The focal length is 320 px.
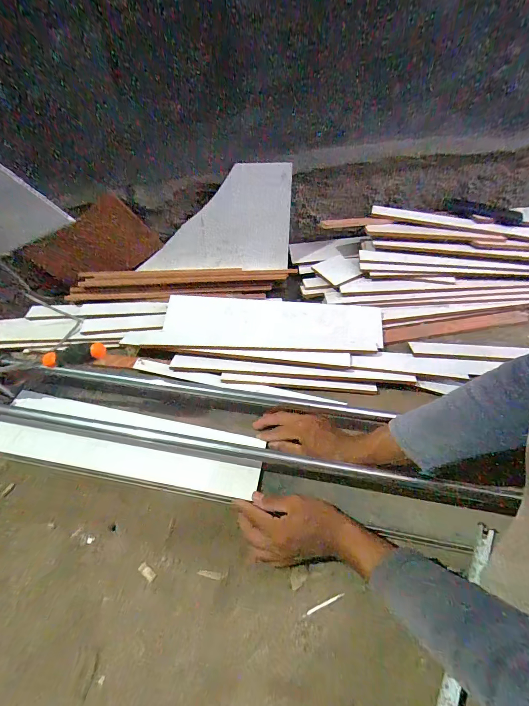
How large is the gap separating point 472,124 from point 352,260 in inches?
14.15

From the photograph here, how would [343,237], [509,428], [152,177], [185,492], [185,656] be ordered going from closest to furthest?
[509,428], [185,656], [185,492], [152,177], [343,237]

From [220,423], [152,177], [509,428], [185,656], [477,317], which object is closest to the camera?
[509,428]

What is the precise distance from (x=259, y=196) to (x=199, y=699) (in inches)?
34.80

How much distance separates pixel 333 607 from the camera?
423 mm

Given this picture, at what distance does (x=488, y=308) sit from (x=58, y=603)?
3.301ft

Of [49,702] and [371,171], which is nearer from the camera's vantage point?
[49,702]

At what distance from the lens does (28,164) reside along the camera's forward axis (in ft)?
2.12

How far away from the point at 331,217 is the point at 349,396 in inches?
19.67

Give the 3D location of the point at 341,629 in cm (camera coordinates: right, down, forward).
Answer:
(9.9, 35.4, 40.8)

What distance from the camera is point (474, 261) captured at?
0.77m

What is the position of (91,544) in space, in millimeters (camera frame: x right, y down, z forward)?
(-266, 295, 489)

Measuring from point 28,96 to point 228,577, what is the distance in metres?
0.85

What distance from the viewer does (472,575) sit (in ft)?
1.34

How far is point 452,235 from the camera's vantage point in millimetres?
774

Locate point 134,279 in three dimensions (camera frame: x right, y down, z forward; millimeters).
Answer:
(-329, -186, 801)

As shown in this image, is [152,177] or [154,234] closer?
[152,177]

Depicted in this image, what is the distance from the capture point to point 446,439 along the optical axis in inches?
15.32

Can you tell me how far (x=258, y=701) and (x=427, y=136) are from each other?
0.99 m

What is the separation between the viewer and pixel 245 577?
44.8 cm

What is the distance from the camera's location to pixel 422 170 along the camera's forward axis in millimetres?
774

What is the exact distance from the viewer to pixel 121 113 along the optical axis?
22.29 inches
